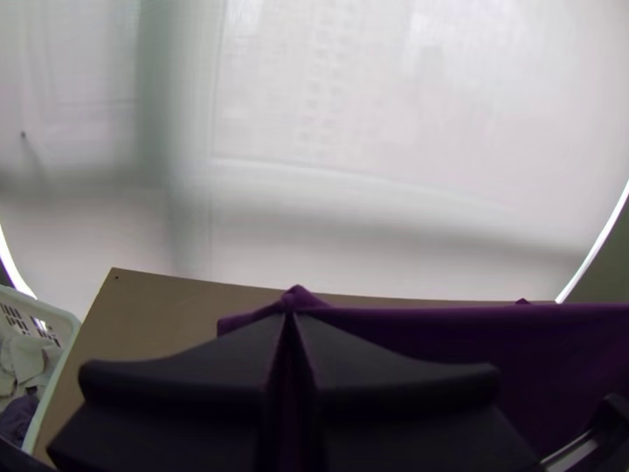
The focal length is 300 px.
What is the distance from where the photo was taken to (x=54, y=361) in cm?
37.4

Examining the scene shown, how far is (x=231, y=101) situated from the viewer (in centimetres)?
42.6

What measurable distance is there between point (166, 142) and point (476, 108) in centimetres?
55.6

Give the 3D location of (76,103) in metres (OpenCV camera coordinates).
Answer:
(-0.401, -0.234, 0.360)

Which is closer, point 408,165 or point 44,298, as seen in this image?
point 408,165

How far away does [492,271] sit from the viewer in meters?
0.73

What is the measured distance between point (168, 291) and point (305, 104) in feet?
1.33

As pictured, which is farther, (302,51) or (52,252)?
(52,252)

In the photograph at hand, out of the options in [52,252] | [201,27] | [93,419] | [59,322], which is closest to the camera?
[93,419]

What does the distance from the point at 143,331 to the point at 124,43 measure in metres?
0.47

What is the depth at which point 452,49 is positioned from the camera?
0.40 meters

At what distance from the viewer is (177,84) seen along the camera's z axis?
15.40 inches

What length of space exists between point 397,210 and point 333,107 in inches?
9.58

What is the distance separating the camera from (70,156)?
0.41 meters

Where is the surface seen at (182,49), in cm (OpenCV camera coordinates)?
(-19.2, -28.4, 35.9)

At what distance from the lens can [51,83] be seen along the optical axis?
0.32m

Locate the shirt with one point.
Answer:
(589,350)

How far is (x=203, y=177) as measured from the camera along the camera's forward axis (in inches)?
19.55
